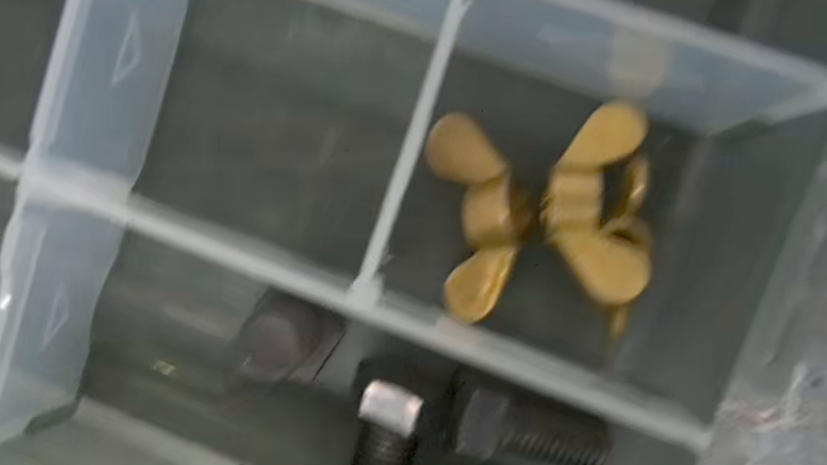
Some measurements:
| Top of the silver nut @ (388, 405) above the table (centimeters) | 3 |
